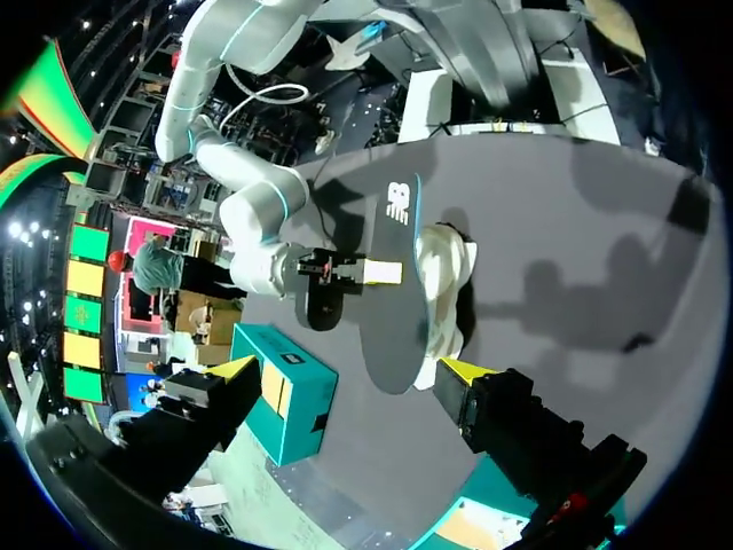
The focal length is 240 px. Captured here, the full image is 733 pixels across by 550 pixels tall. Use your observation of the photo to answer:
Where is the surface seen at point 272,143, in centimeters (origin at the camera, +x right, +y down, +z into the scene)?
(-92.6, -140.8, 224.0)

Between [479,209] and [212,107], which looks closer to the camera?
[479,209]

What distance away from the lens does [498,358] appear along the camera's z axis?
0.345 metres

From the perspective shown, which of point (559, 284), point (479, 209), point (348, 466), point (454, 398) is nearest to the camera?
point (454, 398)

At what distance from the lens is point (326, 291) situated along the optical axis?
0.327 metres

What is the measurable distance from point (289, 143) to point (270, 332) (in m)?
2.385

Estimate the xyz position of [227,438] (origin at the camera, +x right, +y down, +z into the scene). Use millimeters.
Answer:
(-49, 62, 66)

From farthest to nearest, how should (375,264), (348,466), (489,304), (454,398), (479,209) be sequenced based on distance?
(348,466) → (479,209) → (489,304) → (375,264) → (454,398)

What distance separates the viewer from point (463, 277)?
0.403m

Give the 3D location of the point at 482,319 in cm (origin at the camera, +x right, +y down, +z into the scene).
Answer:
(21.8, 7.8, 37.8)

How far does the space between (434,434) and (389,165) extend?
62.5 cm

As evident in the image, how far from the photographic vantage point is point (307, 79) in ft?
9.115

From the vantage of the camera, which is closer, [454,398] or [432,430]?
[454,398]

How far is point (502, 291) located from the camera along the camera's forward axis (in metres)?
0.362

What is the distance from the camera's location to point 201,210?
6.331 feet

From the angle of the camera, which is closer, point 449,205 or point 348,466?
point 449,205

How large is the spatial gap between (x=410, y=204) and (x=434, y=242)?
123 millimetres

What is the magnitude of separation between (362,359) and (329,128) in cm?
230.6

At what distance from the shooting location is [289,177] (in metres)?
0.419

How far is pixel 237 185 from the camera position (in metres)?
0.418

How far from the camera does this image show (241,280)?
43.5cm

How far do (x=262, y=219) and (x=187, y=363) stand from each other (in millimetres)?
5359

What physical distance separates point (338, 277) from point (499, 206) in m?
0.323
